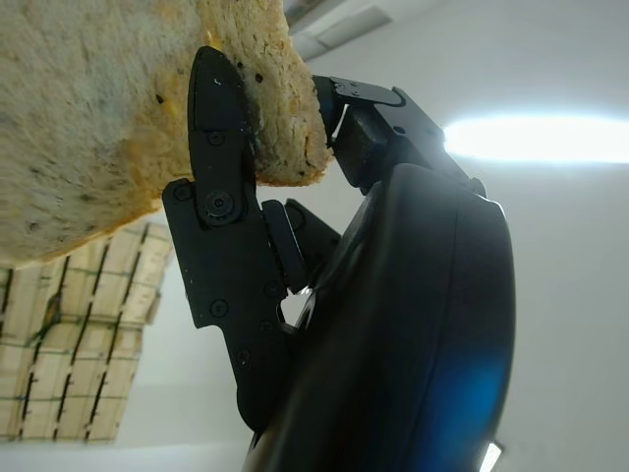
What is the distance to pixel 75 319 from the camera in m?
3.010

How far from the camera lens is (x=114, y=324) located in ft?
10.411

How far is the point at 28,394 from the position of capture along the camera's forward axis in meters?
2.704

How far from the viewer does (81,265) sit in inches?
112.33

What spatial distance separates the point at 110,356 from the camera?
114.14 inches

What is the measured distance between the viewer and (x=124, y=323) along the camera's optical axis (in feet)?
10.507

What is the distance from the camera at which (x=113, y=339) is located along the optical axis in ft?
9.969

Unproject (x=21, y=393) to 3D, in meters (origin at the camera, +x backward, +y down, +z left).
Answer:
(-2.653, 1.501, 2.648)

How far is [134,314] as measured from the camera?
3217 millimetres
